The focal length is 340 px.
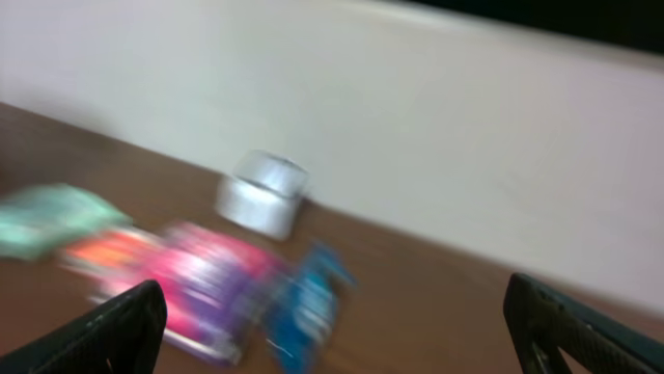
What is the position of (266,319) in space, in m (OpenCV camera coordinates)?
(-0.067, 0.143, 0.360)

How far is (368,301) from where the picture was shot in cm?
42.6

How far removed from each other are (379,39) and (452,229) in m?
0.347

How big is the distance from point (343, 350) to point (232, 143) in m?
0.463

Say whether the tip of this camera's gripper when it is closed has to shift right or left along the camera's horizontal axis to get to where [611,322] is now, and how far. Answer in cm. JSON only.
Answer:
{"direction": "right", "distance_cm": 5.6}

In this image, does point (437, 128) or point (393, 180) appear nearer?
point (437, 128)

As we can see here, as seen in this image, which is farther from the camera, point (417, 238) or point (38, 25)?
point (38, 25)

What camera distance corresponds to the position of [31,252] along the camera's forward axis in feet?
1.225

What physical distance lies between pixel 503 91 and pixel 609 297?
39.0cm

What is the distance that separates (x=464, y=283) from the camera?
0.510 m

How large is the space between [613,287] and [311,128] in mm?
576

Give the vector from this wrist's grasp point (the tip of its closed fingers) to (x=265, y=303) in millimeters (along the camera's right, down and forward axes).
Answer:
(-71, 98, 282)

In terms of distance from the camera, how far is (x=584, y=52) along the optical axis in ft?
1.603

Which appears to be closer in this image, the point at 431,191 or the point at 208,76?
the point at 431,191

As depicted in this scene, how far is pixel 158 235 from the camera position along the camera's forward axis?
0.460 metres

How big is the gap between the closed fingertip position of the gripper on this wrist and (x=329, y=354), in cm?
27.8

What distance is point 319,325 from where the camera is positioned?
0.368 meters

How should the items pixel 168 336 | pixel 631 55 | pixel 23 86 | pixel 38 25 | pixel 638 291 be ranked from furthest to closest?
pixel 23 86, pixel 38 25, pixel 638 291, pixel 631 55, pixel 168 336

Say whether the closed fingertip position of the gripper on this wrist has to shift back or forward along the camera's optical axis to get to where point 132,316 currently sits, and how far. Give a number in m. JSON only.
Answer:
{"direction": "back", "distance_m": 0.017}

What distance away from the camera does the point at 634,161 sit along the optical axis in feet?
1.614

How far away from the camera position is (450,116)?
54.5 cm

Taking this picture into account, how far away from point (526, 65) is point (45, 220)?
68.0 cm

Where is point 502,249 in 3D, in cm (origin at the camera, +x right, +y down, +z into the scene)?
(30.3, 11.2, 58.5)

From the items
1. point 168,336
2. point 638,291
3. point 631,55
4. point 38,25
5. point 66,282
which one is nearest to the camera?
point 168,336

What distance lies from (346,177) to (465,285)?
0.269 metres

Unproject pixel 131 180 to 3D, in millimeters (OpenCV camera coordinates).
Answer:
(-350, -10, 593)

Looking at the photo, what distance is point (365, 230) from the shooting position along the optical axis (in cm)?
60.7
